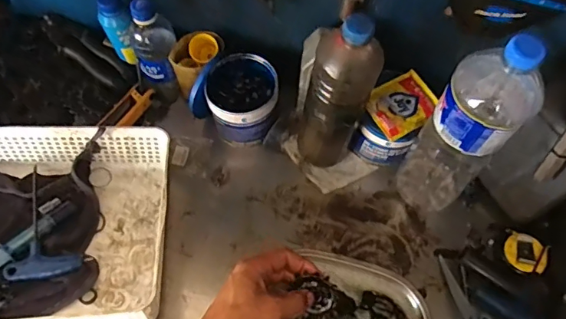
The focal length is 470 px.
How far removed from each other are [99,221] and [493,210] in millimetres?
549

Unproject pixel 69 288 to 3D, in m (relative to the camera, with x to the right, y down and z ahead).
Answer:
(-0.261, 0.158, 0.575)

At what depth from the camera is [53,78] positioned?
730mm

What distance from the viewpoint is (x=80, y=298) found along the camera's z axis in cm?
57.1

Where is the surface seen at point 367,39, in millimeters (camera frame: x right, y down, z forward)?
(85, -120, 470)

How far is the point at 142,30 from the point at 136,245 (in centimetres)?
29.3

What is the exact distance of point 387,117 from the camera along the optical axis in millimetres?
620

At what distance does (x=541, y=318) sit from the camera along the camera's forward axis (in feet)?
1.863

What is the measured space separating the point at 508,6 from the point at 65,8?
64.0cm

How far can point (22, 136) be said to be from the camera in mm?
609

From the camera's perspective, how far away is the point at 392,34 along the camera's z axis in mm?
614

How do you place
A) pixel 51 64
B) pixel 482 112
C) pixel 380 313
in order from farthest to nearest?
1. pixel 51 64
2. pixel 380 313
3. pixel 482 112

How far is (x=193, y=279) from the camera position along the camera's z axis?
616 mm

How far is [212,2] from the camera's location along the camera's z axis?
654 mm

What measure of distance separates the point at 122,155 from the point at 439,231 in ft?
1.503

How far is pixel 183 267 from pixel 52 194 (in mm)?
201

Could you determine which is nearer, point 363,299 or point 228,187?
point 363,299

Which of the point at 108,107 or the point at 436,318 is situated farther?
the point at 108,107

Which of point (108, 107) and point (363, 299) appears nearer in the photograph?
point (363, 299)

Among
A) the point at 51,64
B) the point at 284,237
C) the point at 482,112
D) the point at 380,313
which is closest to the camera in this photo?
the point at 482,112

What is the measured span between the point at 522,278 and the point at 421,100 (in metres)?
0.266

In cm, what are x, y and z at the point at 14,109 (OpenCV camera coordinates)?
(-39.5, -7.4, 69.1)

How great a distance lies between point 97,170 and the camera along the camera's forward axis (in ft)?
2.187
